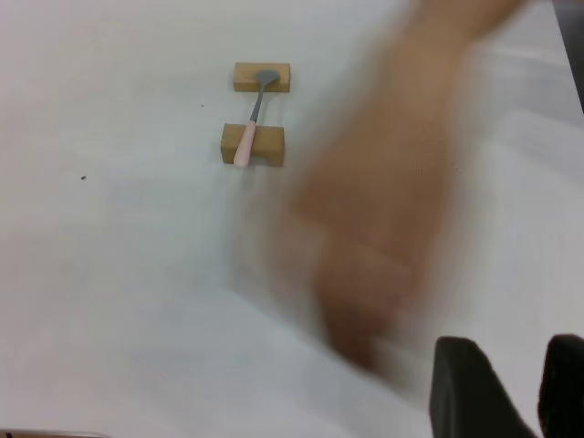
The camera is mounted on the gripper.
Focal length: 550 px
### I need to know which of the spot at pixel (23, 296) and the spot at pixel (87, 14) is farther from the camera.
spot at pixel (87, 14)

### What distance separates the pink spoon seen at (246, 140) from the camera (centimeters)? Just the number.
57.2

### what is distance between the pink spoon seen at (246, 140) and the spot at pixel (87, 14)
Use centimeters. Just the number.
31.3

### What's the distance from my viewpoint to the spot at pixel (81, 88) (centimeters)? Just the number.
65.2

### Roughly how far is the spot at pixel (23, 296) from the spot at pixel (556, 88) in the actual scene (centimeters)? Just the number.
61.6

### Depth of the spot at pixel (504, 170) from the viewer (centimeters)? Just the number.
59.4

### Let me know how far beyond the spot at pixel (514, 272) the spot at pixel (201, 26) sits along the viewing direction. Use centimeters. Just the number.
16.8

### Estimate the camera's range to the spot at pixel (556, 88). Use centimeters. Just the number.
65.1

